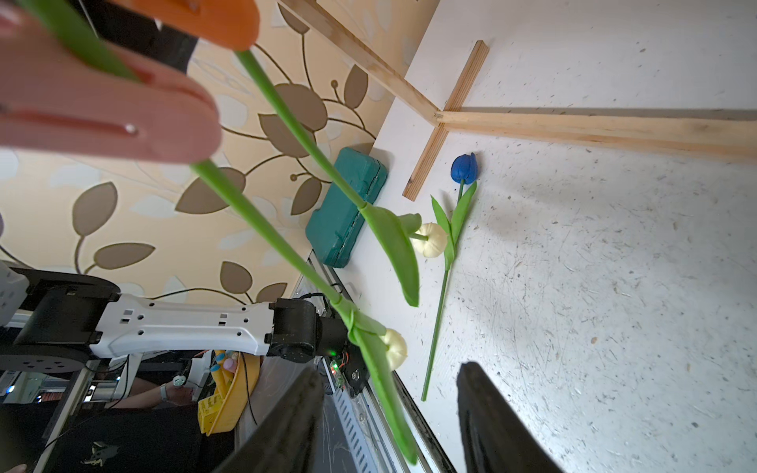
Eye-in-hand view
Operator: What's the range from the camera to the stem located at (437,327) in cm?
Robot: 36.0cm
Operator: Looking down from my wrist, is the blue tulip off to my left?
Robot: no
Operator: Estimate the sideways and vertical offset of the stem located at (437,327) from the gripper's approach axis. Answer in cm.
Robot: right 7.0cm, down 18.2cm
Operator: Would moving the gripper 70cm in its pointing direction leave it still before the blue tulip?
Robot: no
